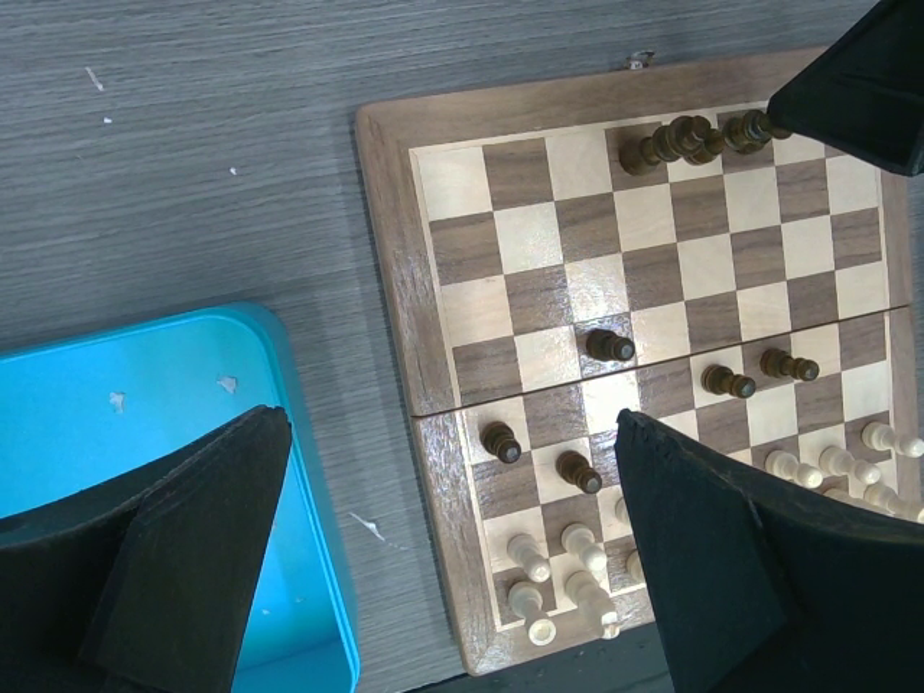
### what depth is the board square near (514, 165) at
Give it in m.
~0.262 meters.

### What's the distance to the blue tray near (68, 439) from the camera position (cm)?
~25.8 centimeters.

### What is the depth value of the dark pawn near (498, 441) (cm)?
~26.3 centimeters.

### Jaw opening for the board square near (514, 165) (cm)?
~2.9 centimeters.

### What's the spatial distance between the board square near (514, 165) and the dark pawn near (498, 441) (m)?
~0.128 meters.

